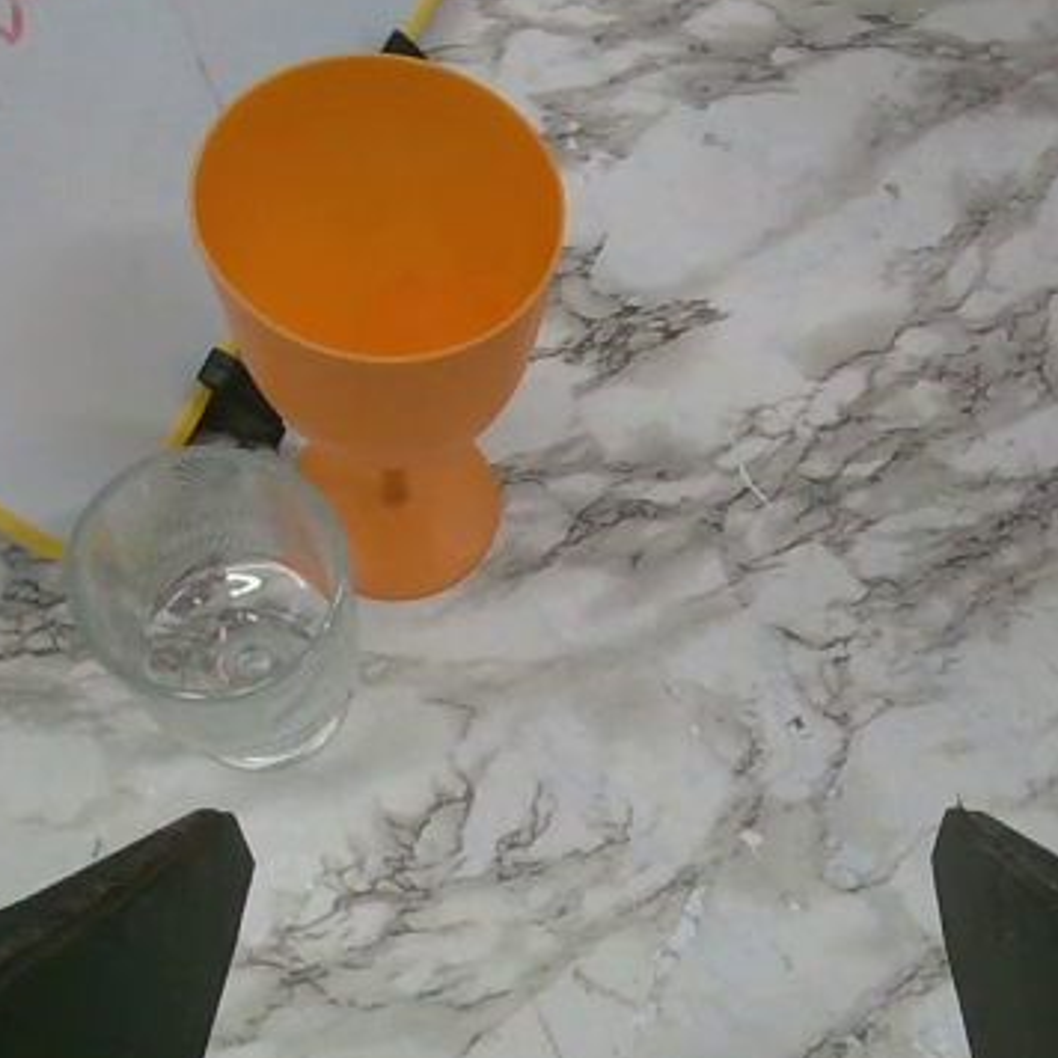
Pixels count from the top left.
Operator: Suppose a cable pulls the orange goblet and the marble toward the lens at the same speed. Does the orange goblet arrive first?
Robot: Yes
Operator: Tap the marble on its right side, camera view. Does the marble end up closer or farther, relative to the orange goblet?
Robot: Closer
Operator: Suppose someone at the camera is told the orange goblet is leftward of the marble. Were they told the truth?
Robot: Yes
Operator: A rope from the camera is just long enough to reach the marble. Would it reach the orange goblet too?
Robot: Yes
